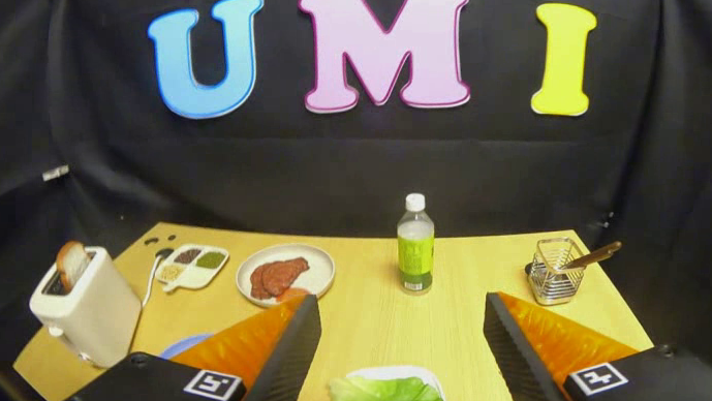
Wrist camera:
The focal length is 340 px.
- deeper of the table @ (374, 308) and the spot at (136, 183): The spot at (136, 183).
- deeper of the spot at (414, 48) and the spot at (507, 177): The spot at (507, 177).
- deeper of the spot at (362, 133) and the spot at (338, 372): The spot at (362, 133).
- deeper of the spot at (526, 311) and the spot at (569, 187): The spot at (569, 187).
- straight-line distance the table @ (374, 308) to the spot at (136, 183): 33.8 inches.
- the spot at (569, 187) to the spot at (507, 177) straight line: 7.7 inches.
